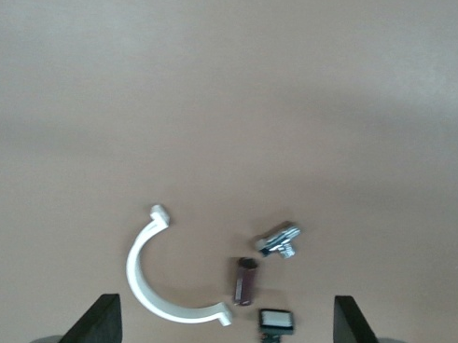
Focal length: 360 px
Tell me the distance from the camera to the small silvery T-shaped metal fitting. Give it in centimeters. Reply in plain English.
As far as I can tell, the small silvery T-shaped metal fitting is 48.1 centimetres from the camera.
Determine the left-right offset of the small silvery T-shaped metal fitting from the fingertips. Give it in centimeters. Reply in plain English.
Measured sideways from the fingers, the position of the small silvery T-shaped metal fitting is 4.6 centimetres right.
